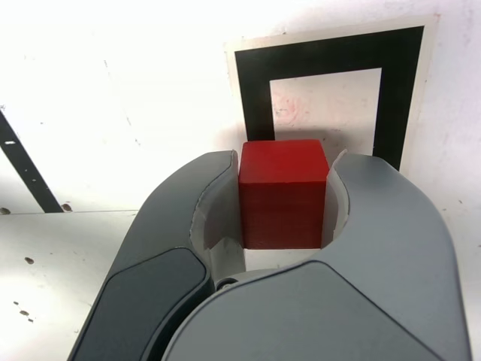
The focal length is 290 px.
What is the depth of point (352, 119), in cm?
17.7
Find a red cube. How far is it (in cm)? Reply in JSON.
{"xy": [282, 173], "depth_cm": 12.3}
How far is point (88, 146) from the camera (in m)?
0.212
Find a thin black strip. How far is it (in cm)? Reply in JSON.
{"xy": [10, 144], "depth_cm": 22.0}
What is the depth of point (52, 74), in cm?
18.4
